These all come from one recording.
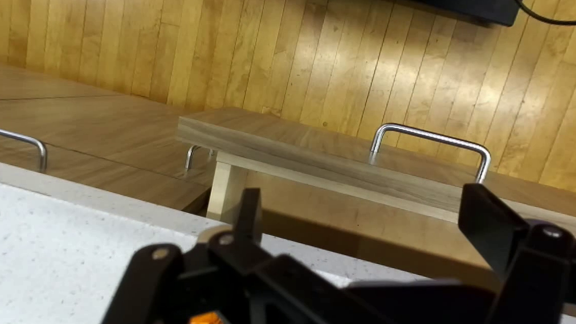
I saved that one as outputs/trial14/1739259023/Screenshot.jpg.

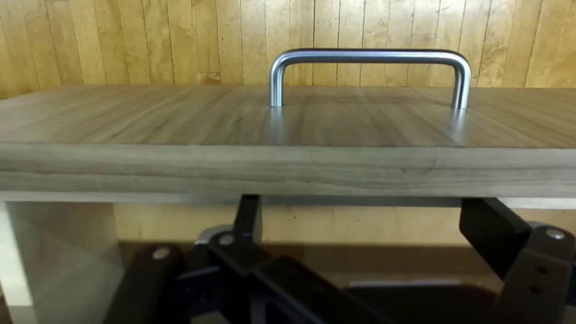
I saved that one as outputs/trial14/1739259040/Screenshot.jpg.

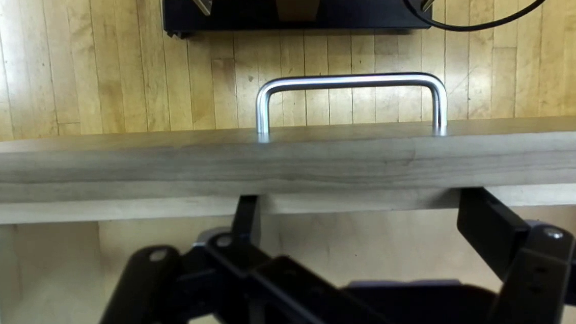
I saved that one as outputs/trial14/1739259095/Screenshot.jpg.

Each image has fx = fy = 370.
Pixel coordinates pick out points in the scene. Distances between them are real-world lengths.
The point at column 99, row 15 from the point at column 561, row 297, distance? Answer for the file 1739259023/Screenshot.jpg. around 1.275 m
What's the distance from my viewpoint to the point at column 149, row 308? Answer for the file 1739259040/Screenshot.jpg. around 0.087 m
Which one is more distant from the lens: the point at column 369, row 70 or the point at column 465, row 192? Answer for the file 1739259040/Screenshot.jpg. the point at column 369, row 70
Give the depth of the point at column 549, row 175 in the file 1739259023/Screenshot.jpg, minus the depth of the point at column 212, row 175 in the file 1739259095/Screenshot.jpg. 0.864 m
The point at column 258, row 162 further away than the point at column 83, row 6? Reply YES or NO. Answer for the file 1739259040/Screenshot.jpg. NO
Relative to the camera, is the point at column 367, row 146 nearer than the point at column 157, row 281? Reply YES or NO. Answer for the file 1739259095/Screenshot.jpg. NO
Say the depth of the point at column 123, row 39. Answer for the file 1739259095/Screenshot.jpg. around 0.934 m
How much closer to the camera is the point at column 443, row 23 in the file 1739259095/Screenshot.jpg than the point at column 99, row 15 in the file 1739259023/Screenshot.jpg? 0.208 m
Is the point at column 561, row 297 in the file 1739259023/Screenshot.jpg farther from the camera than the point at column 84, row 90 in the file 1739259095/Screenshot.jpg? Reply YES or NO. NO
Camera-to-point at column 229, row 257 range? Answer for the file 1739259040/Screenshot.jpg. around 0.107 m
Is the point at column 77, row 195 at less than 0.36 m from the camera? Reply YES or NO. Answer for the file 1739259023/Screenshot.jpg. YES
